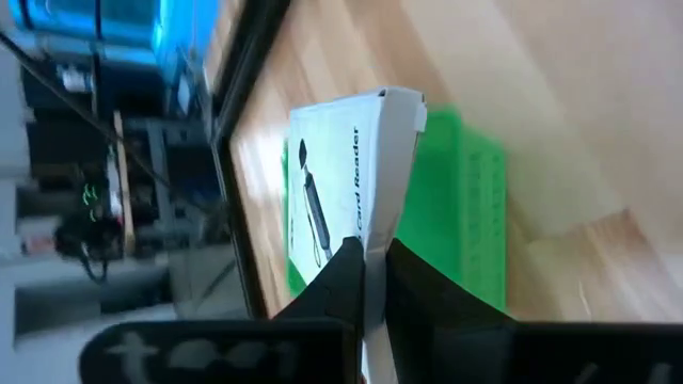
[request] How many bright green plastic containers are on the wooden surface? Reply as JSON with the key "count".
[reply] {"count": 1}
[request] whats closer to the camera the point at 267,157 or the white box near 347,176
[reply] Of the point at 267,157 and the white box near 347,176, nearest the camera position is the white box near 347,176.
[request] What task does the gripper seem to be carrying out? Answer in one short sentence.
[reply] It is holding a white card reader box over a green bin, either picking it up or placing it.
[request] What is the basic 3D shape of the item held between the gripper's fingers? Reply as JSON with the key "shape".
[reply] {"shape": "rectangular box"}
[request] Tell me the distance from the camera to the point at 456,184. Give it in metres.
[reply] Looking through the camera, the point at 456,184 is about 0.144 m away.
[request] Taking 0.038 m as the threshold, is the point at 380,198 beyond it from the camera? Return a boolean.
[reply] True
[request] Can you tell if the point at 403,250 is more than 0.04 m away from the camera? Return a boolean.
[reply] True
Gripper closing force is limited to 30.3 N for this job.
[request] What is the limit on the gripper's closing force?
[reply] 30.3 N
